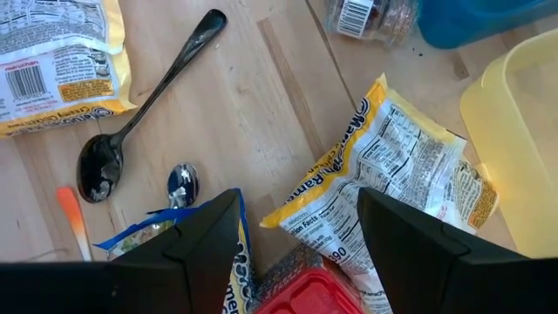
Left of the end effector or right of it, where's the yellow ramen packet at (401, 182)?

right

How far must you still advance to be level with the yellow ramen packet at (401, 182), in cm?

5.4

